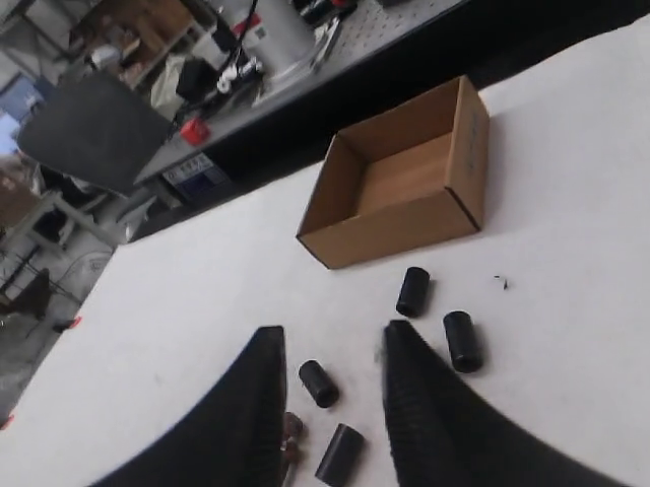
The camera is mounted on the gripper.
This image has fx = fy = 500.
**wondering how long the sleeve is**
35 mm

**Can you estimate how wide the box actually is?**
157 mm

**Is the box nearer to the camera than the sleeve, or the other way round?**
the sleeve

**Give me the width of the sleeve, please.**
17 mm

